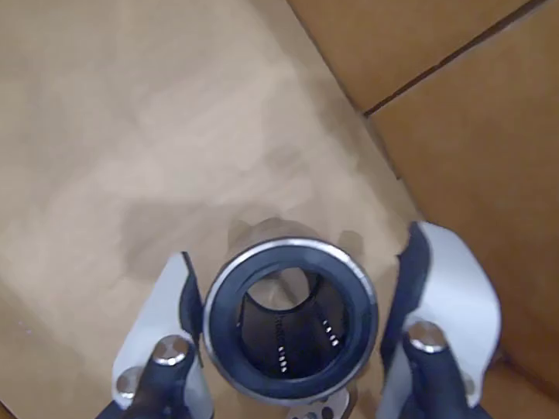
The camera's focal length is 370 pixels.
Q1. Work out how far the flanged linear bearing seen at x=241, y=371 is from the brown paper sheet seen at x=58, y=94. [cm]
A1. Approximately 13.6 cm.

